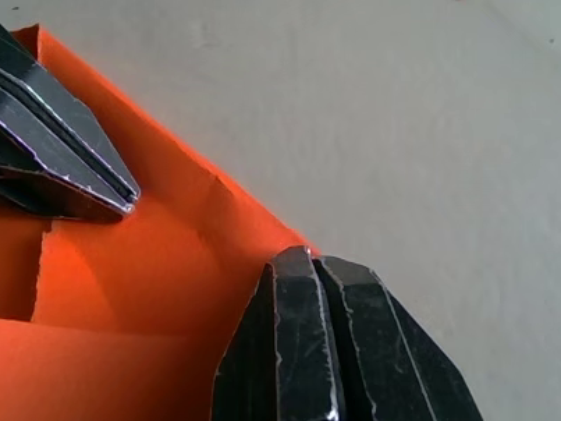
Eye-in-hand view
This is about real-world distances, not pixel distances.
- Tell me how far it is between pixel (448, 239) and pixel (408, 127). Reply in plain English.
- It's about 3.0 centimeters.
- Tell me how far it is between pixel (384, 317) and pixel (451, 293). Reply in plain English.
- It's about 4.4 centimeters.
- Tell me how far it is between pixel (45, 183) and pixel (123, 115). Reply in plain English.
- It's about 2.7 centimeters.
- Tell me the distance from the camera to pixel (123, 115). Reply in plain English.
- That's 11.7 centimeters.
